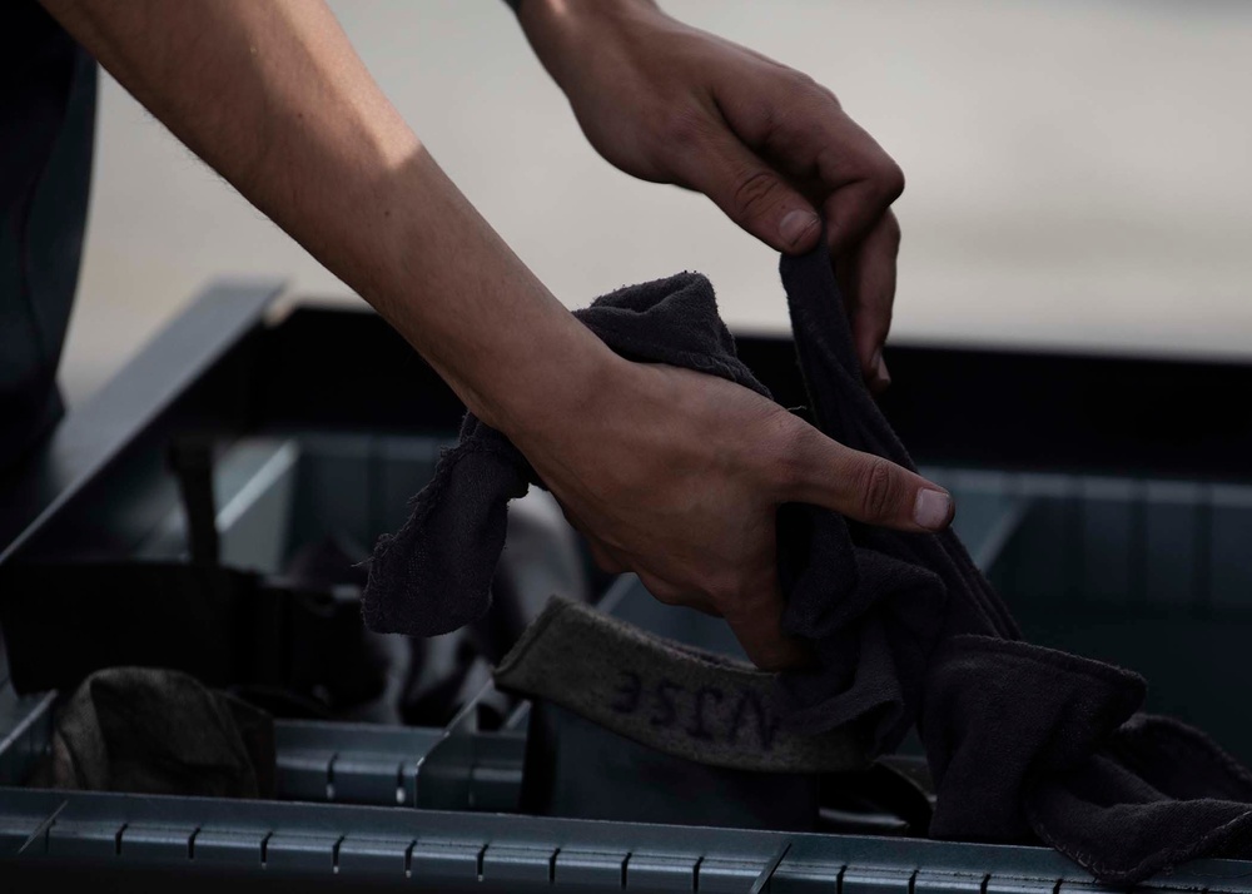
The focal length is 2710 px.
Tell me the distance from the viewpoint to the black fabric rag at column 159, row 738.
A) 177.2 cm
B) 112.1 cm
B) 112.1 cm

